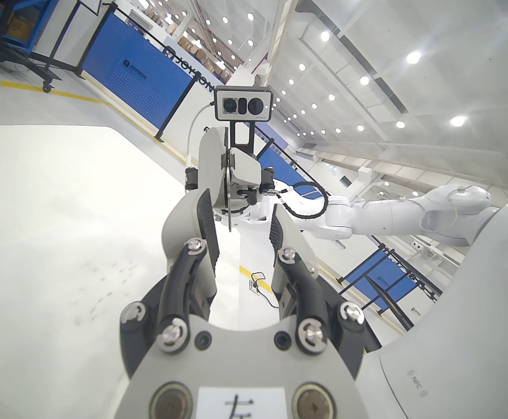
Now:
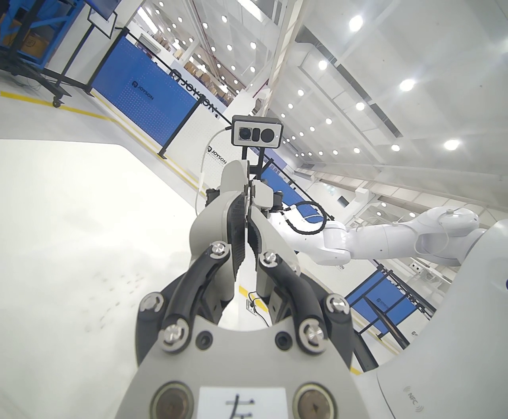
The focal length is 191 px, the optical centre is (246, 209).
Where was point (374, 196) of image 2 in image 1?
[377, 175]
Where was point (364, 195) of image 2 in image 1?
[367, 175]
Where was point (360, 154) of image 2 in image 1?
[364, 132]
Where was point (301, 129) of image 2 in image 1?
[303, 107]
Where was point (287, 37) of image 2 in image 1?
[286, 6]
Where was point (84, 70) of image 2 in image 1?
[73, 51]
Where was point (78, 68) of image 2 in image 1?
[66, 49]
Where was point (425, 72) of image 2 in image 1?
[432, 43]
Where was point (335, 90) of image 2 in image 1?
[338, 64]
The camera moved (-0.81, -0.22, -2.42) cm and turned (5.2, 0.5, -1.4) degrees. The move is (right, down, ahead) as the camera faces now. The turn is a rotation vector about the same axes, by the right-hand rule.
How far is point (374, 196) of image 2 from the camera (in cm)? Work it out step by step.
Match in image 1: (377, 175)
Lens distortion: small
With the camera's turn undone = (377, 175) rotated by (-5.2, -0.5, 1.4) degrees = (374, 196)
Shift in x = 374 - 374 = 0 px, too small to triangulate
Depth: about 547.4 cm
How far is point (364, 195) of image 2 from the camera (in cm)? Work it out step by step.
Match in image 1: (367, 175)
Lens distortion: small
With the camera's turn undone = (367, 175) rotated by (-5.2, -0.5, 1.4) degrees = (364, 196)
Shift in y = 196 - 195 = 1 px, too small to triangulate
Depth: about 535.4 cm
